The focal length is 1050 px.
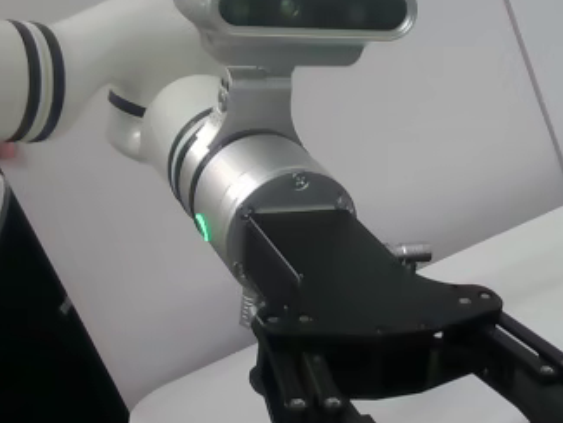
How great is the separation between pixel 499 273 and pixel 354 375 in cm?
40.4

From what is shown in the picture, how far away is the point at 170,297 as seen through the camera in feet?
2.80

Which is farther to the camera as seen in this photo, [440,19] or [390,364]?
[440,19]

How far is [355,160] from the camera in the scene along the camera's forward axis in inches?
33.43

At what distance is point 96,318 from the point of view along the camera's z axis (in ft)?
2.78

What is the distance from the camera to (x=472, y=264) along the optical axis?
77.0 cm

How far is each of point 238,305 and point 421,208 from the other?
0.17 metres

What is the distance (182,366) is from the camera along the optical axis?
864 millimetres

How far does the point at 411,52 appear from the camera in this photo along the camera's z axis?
2.725ft

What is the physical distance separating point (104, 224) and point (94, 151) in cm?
5.8

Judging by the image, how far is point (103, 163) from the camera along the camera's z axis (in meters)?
0.82

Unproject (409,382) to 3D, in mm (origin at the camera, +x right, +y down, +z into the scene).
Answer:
(44, 58, 356)

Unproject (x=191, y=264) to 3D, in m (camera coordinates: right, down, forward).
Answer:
(-0.071, 0.042, 0.852)

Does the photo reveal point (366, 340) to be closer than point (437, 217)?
Yes

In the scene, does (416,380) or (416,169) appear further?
(416,169)

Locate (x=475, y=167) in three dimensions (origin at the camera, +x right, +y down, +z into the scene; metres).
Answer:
(0.160, -0.036, 0.854)

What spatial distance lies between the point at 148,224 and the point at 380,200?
186 mm

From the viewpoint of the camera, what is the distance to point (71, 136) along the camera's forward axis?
0.81m

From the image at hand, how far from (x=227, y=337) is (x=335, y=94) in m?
0.21

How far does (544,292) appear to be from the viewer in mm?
677
